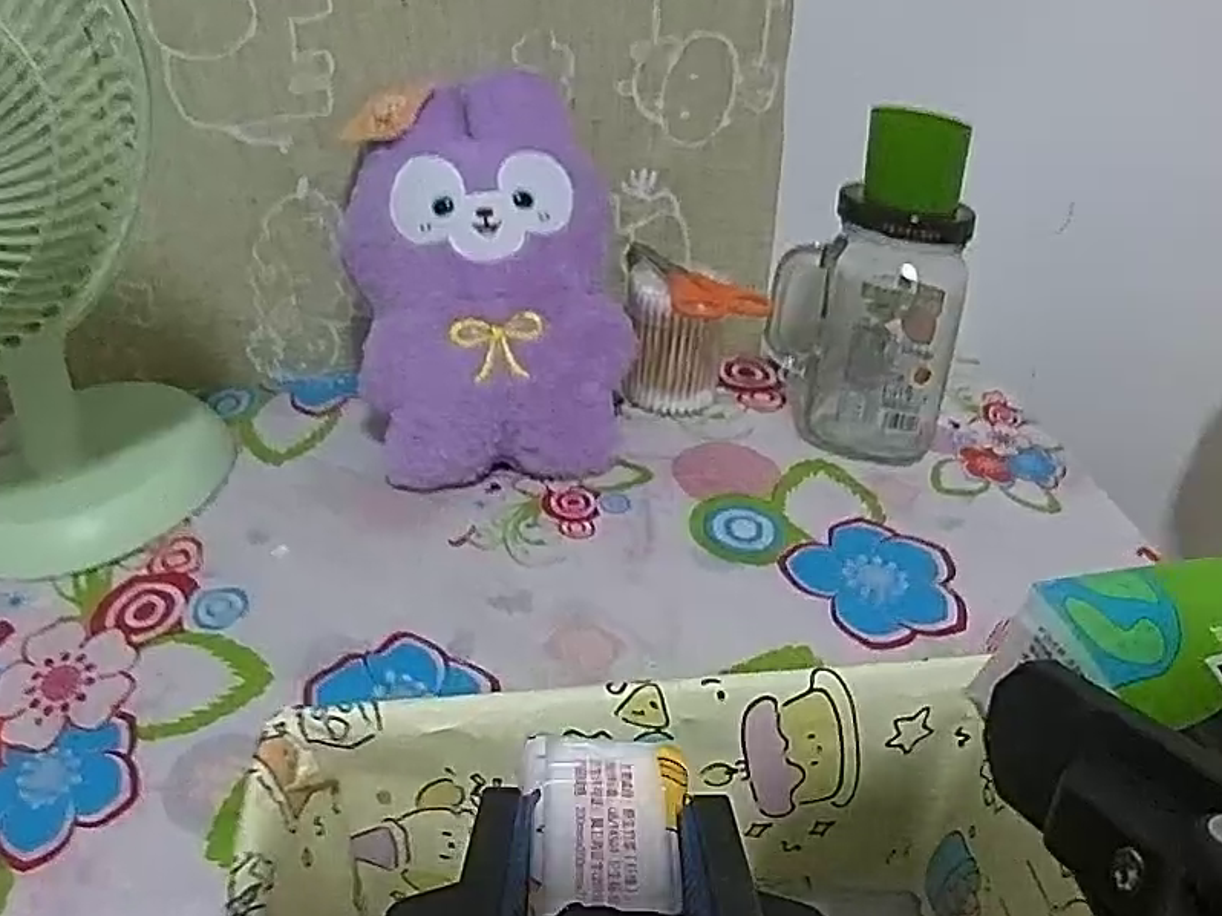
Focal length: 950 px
the purple plush animal real width (centimeters): 11.8
the purple plush animal range from camera (centimeters): 42.5
the green lid depth estimate (centimeters): 39.9
